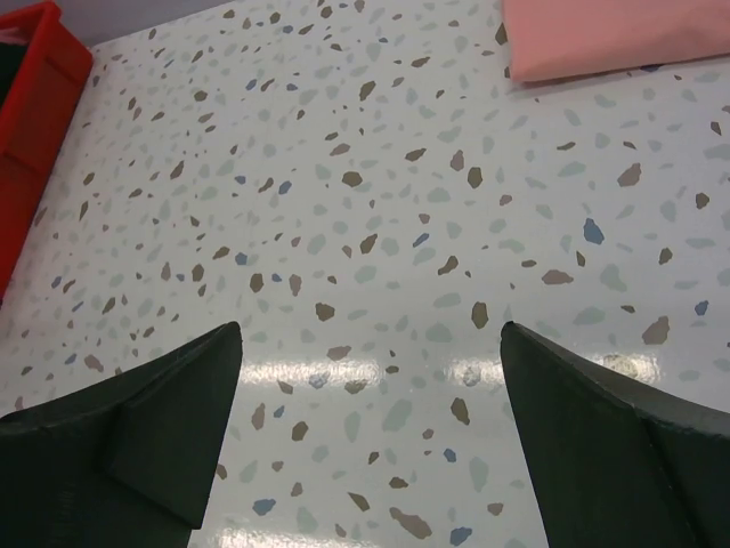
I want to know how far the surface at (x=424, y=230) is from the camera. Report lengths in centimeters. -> 37.4 cm.
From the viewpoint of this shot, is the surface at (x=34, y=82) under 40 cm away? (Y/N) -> N
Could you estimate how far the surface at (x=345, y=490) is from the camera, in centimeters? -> Looks like 32.3 cm.
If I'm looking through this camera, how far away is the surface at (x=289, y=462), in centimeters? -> It's 34.4 cm away.
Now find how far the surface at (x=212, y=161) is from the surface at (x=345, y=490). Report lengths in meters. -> Looks like 0.358 m.
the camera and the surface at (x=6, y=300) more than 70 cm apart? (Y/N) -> N
